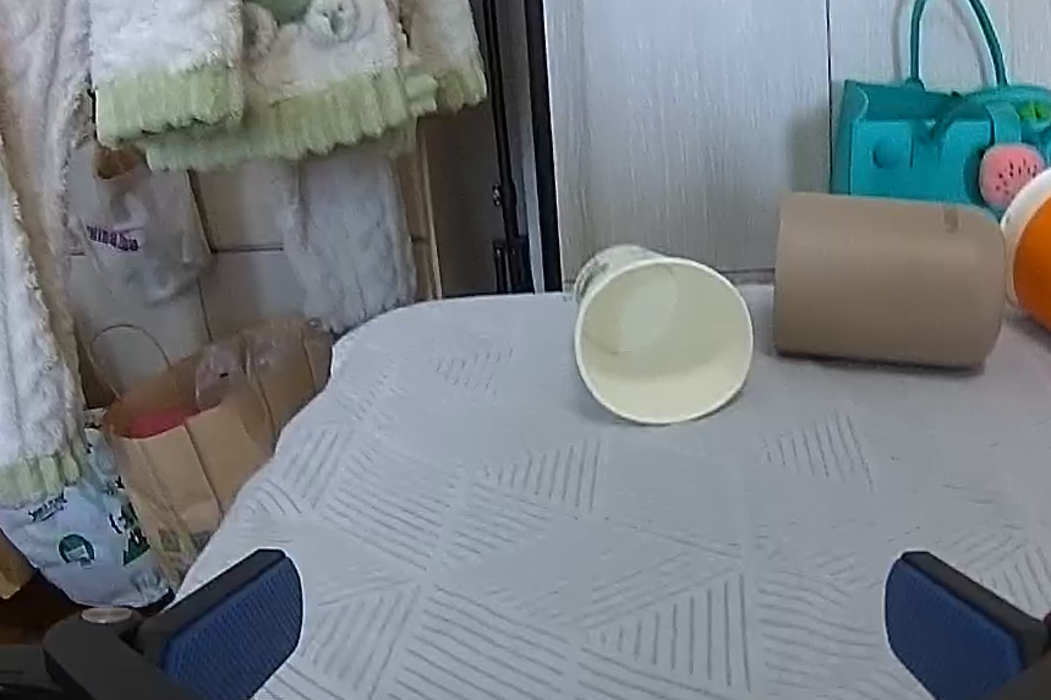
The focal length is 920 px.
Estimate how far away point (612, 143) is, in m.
1.075
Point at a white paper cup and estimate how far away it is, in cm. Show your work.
Position in the image: (664, 338)
Opposite edges: (574, 335), (753, 335)
Apparent span = 753 − 574 = 179 px
True span ≈ 7.4 cm
Distance = focal length × true span ÷ apparent span = 920 × 7.4 ÷ 179 = 38.0 cm
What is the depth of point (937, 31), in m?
1.011
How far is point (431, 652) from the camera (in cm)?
25.0
